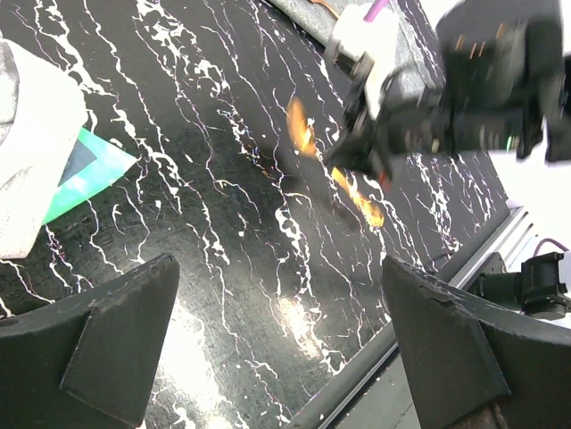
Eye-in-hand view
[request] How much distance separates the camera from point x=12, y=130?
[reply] 0.231 metres
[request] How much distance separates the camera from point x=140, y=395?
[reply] 0.109 metres
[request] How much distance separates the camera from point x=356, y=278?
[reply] 0.453 metres
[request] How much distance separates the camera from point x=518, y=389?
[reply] 0.066 metres
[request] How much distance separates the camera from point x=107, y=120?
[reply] 0.323 metres
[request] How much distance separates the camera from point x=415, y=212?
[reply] 0.555 metres
